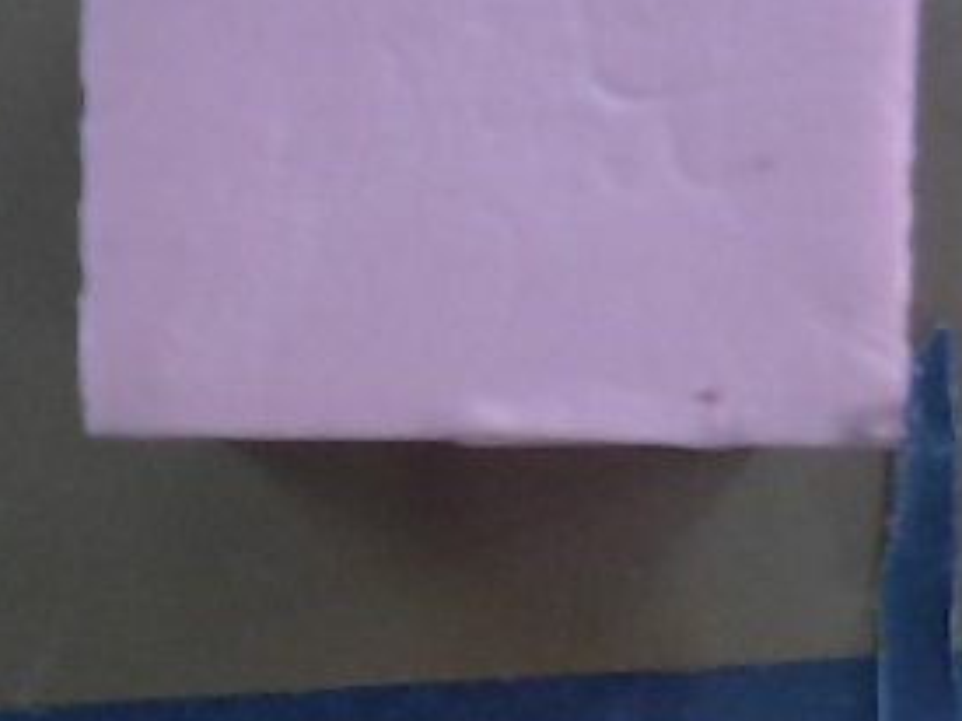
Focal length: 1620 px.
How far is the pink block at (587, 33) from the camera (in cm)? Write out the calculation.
True size ≈ 6.3 cm
Endpoints: (86, 23), (914, 41)
Size in pixels = √((914 - 86)² + (41 - 23)²) = 828 px
Depth = focal length · true size / size in pixels = 1620 · 6.3 / 828 = 12.3 cm
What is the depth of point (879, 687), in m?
0.188
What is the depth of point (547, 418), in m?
0.125
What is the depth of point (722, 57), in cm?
12.5
